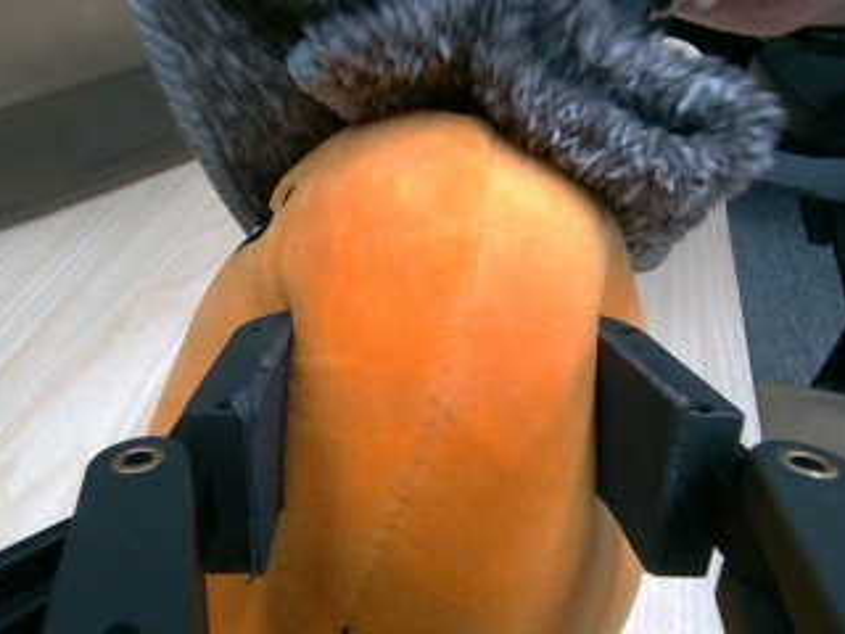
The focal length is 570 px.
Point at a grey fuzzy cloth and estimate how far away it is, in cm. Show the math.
Location: (653, 122)
Endpoints: (164, 85), (770, 150)
Apparent size = sqrt((770 - 164)^2 + (150 - 85)^2) = 609 px
Real size: about 11.4 cm
Distance = focal length * real size / apparent size = 570 * 11.4 / 609 = 10.7 cm
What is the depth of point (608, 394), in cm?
8.5
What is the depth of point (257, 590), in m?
0.08
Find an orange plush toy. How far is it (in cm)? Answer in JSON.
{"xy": [439, 257], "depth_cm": 8.2}
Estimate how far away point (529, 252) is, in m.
0.08
